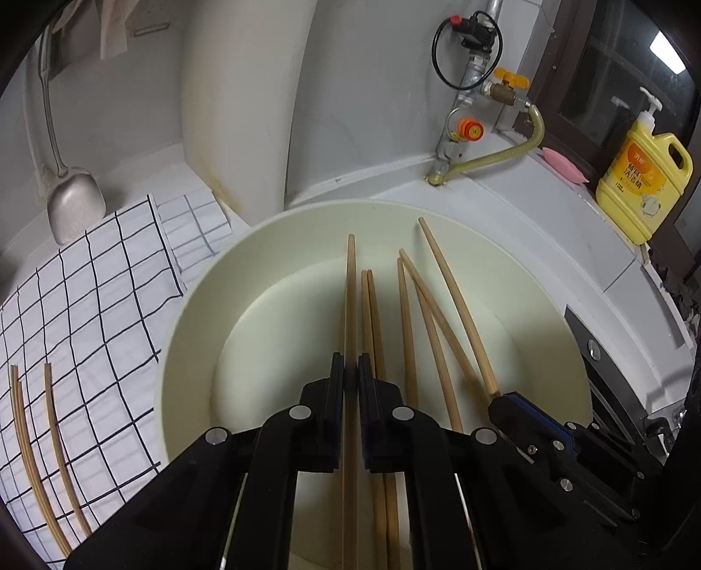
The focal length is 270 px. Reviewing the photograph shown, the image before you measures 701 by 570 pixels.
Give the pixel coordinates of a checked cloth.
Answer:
[97,307]

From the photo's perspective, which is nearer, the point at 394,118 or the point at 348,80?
the point at 348,80

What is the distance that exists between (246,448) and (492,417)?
0.130 metres

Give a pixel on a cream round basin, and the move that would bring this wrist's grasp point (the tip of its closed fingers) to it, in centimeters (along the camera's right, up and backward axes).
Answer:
(193, 315), offset (-8.7, 2.2, 0.0)

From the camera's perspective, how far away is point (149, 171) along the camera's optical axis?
1.013 ft

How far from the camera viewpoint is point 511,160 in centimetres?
33.6

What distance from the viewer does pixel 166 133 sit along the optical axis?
29.2cm

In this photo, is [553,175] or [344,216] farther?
[553,175]

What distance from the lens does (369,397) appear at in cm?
8.7

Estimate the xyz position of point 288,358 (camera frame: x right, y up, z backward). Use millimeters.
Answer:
(-44, -45, -180)

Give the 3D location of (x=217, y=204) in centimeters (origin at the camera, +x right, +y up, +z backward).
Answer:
(-15.6, 10.4, -27.5)

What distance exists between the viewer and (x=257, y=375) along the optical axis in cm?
16.8

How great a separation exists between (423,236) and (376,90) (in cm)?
17.2

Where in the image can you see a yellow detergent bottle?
[643, 175]

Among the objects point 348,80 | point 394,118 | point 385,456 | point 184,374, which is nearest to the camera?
point 385,456

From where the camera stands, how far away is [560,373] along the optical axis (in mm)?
171

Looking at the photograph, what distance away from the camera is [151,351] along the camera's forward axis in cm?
17.3

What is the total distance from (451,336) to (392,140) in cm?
26.8

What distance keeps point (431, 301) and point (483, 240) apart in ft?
0.244

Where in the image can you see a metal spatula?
[74,202]

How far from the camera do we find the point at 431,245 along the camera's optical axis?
0.692ft
